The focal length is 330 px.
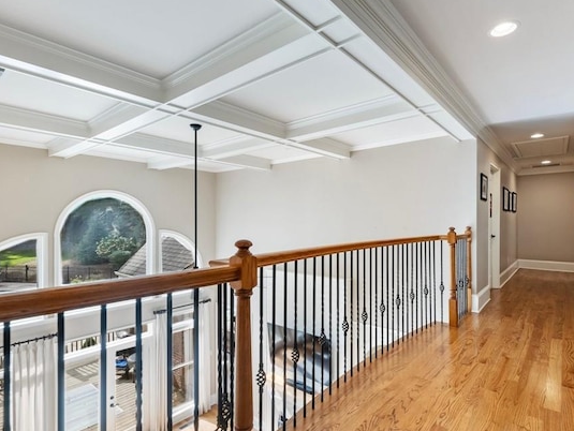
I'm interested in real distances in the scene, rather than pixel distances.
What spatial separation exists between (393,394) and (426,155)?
338 centimetres

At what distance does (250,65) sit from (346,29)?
70 cm

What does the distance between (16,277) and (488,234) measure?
6972mm

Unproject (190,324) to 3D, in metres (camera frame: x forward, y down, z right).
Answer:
(6.85, 2.25, -1.97)

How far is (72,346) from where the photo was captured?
5417 millimetres

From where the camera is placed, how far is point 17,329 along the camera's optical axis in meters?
4.69

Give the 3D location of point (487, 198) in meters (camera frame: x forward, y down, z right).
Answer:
(4.64, -0.24, 2.94)

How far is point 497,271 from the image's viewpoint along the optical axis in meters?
5.39

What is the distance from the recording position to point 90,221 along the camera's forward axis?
5.69m

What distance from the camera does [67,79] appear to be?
2514mm

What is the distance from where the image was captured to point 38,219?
505 centimetres

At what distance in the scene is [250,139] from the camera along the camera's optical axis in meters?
4.76

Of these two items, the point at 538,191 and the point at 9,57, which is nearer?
the point at 9,57

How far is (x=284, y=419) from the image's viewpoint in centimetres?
170

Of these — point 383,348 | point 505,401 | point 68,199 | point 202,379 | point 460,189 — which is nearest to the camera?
point 505,401

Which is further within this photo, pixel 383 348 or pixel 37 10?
pixel 383 348

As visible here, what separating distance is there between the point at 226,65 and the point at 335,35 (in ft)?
2.73

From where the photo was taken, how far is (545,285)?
533cm

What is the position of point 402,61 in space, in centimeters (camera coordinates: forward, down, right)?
(219, -103, 78)

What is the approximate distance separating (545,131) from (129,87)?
4.92 m

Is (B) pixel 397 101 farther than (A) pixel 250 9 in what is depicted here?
Yes

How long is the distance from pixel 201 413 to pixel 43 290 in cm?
690

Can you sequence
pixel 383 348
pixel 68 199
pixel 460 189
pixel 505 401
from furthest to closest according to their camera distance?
1. pixel 68 199
2. pixel 460 189
3. pixel 383 348
4. pixel 505 401
